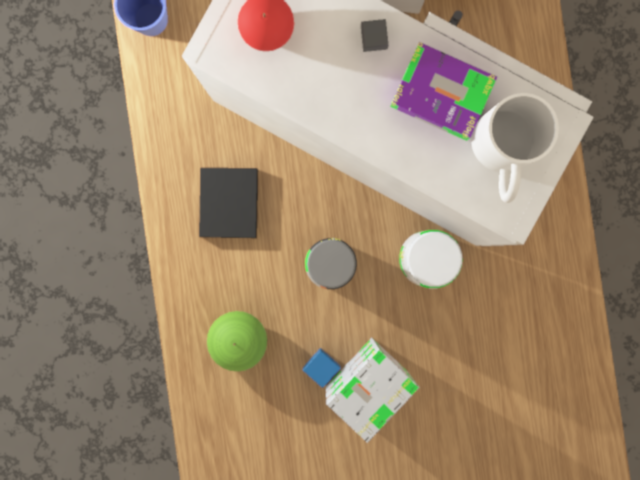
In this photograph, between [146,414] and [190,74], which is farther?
[146,414]

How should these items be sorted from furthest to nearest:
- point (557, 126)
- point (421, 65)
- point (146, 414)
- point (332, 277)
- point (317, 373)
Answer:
point (146, 414), point (317, 373), point (332, 277), point (421, 65), point (557, 126)

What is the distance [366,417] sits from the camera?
1.185m

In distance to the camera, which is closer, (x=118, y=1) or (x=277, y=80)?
(x=277, y=80)

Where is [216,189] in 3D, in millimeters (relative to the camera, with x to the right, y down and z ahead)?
(-139, -68, 1326)

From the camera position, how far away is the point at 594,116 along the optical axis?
2.038 m

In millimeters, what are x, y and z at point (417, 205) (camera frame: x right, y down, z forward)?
(123, -43, 1243)

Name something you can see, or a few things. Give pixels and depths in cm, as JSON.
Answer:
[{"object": "cube", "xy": [321, 367], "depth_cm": 131.0}, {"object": "block", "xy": [374, 35], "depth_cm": 105.6}]

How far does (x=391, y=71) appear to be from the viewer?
3.535 feet

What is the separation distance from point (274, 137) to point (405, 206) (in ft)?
0.662

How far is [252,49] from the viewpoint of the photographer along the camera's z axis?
1.078 m

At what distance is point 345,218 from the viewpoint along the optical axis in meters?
1.348

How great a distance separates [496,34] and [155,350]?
3.371 ft

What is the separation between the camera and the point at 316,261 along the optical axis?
120.1cm

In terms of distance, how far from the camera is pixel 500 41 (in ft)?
4.434

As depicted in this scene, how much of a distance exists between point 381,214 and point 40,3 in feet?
3.472

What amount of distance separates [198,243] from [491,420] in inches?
18.34

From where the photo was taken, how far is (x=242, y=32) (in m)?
1.037
